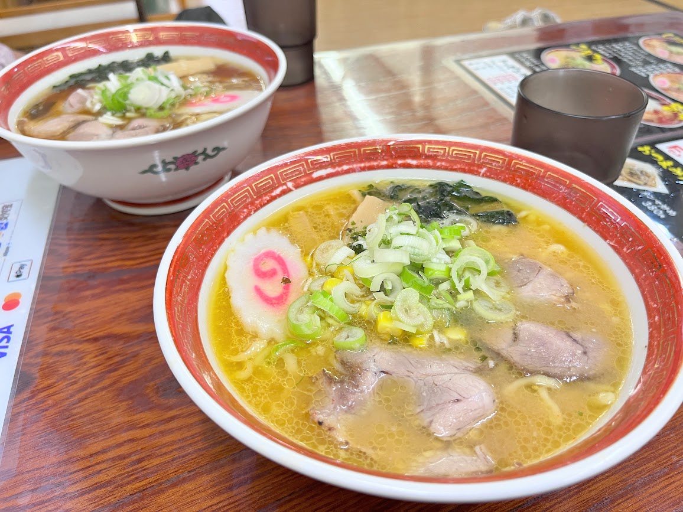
From where the picture was taken, the sliced pork @ (x=430, y=388) is about 255 mm away.
Along the camera's viewing axis, the dark drinking cup @ (x=578, y=119) is 342 mm out.
The z-distance from the camera to the miso ramen @ (x=419, y=328) is 268 mm.
The distance between the lens and the point at (x=422, y=101) is 482 mm.
The image puts the point at (x=426, y=410) at a depth of 250 mm.
distance from the miso ramen @ (x=419, y=328) to the dark drinking cup @ (x=578, y=119) is roughly 159 mm
